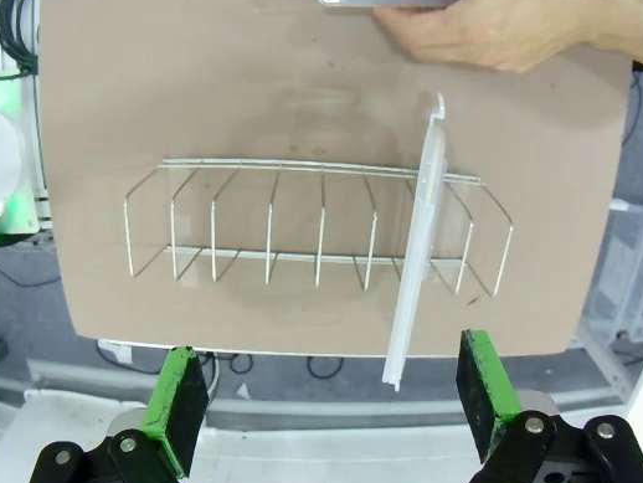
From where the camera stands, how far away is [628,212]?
4.327 ft

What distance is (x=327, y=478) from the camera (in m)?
1.490

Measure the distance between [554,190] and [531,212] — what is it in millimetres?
33

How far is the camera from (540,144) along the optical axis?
0.391 m

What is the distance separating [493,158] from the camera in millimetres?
396

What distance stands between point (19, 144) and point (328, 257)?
0.483 meters

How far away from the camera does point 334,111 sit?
0.390 metres

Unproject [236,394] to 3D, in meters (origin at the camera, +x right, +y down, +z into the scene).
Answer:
(-0.338, 0.595, 1.679)

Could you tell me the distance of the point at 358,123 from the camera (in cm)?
39.3

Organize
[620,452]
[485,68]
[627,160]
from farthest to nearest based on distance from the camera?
[627,160] → [485,68] → [620,452]

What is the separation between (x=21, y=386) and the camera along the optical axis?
1.742 m

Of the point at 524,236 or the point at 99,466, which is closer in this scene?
the point at 99,466

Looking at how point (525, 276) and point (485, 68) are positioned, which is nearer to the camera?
point (485, 68)

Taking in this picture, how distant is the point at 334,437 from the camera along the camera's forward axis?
65.33 inches

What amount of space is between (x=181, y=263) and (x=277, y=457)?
54.65 inches

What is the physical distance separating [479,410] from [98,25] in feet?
1.453

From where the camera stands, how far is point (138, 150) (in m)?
0.407

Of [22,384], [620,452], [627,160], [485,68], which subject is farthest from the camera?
[22,384]

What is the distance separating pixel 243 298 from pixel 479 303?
245 millimetres

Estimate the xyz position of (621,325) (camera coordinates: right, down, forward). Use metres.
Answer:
(1.192, 0.335, 1.500)

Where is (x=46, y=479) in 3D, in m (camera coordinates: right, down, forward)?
(-0.065, 0.055, 0.081)

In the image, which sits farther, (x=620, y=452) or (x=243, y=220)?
(x=243, y=220)

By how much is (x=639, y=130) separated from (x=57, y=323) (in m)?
2.304
